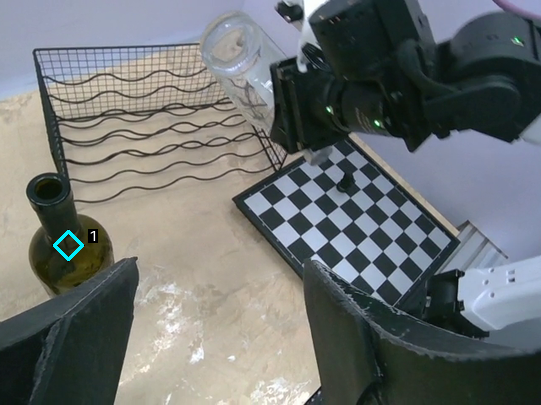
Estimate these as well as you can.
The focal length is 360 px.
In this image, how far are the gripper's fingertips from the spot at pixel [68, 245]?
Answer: 216 mm
